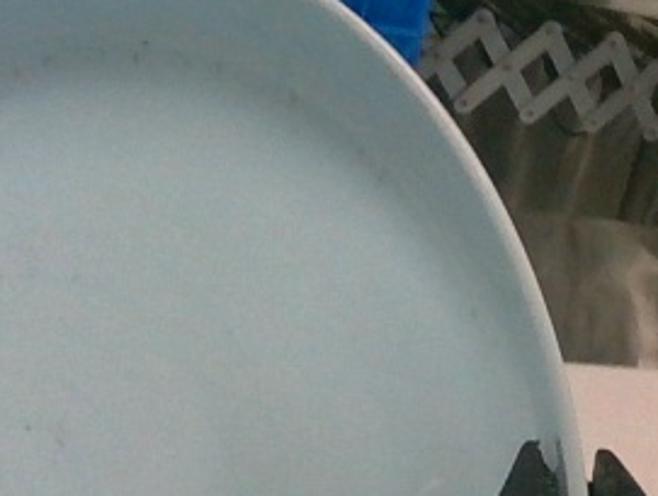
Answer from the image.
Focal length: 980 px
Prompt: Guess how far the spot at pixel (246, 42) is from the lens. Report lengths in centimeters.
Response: 13.4 centimeters.

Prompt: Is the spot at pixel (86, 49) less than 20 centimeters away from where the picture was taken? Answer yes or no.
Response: Yes.

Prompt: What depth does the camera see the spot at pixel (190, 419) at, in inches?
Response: 5.2 inches.

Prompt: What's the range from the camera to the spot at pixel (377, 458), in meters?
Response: 0.115 meters.

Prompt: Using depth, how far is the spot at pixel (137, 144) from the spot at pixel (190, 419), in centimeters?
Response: 4.1 centimeters.

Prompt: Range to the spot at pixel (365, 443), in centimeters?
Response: 11.8 centimeters.

